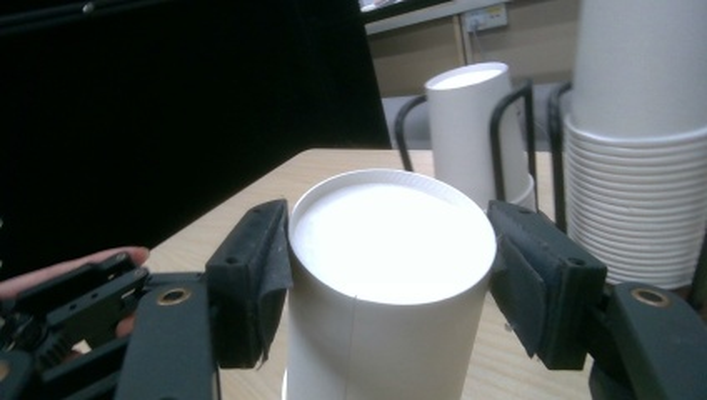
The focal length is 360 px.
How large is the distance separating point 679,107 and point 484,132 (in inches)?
3.71

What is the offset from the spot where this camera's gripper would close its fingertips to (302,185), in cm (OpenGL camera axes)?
(-8.3, 2.7, -42.4)

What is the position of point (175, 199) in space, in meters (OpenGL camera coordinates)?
(-0.556, 0.002, -1.134)

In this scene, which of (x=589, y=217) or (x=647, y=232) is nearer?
(x=647, y=232)

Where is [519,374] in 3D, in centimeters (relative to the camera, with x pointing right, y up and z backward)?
(9.5, -10.0, -20.6)

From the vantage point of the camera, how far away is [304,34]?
4.387 feet

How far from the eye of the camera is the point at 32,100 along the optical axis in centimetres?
93.3

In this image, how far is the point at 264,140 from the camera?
136.5 cm

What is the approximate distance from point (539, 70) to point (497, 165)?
1.532 m

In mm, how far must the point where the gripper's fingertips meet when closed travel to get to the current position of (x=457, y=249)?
34

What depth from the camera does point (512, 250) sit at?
0.080 metres

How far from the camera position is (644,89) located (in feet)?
0.540

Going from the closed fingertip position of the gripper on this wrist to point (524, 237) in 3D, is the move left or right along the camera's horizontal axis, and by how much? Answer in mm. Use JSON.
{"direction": "right", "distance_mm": 28}

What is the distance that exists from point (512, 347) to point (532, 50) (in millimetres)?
1563

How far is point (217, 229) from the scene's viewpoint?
0.492 metres

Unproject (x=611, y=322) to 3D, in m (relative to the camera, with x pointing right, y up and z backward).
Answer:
(0.044, -0.021, -0.061)

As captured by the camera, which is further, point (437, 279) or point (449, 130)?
point (449, 130)

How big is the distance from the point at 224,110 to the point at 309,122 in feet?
1.201

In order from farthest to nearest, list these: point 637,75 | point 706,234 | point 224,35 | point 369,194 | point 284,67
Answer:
1. point 284,67
2. point 224,35
3. point 706,234
4. point 637,75
5. point 369,194

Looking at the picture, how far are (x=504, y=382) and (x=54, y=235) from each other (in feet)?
3.629

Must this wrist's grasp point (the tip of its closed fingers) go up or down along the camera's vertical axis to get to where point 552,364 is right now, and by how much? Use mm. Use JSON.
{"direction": "down", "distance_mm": 26}

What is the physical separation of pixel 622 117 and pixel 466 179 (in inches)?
3.77

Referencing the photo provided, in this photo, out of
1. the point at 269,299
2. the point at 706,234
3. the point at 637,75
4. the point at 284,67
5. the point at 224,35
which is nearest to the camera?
the point at 269,299

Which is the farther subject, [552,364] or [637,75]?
[637,75]

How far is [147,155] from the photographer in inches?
42.42

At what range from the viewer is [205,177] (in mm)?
1203

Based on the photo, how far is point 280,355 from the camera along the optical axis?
271 millimetres
